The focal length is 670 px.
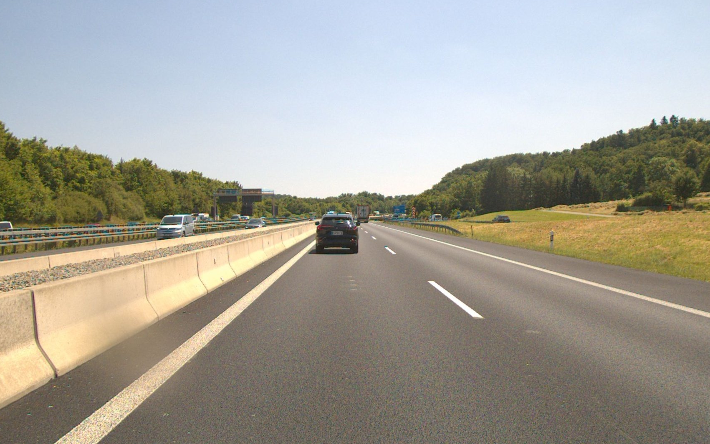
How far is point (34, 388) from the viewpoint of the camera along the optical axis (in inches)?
231

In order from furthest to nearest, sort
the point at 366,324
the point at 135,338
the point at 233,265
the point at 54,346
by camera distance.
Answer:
the point at 233,265
the point at 366,324
the point at 135,338
the point at 54,346

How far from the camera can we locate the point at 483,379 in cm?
647

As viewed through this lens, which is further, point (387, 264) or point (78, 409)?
point (387, 264)

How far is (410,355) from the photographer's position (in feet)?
24.8

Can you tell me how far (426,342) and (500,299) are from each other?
4.78 m

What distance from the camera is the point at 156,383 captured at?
6.21 metres

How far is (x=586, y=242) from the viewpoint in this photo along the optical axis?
3689 cm

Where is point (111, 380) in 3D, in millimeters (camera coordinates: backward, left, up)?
(-6291, 2261, -1401)

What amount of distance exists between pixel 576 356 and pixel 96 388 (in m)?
4.98

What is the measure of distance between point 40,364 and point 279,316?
4449 millimetres

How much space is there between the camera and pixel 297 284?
50.4ft

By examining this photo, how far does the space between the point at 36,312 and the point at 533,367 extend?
4.89m

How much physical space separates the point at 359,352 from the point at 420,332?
1.53 metres

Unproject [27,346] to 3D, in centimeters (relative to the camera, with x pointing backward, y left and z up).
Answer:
(-607, 293, -106)

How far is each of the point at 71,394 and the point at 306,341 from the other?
10.8ft

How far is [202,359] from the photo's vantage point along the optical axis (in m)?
7.32

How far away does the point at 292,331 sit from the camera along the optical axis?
352 inches

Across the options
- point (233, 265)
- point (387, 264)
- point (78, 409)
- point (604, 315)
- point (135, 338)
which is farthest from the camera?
point (387, 264)

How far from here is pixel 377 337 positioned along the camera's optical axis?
28.4 ft

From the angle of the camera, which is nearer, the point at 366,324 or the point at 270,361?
the point at 270,361

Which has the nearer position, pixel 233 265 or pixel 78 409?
pixel 78 409

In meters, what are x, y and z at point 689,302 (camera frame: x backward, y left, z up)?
(-12.31, -6.14, -1.41)
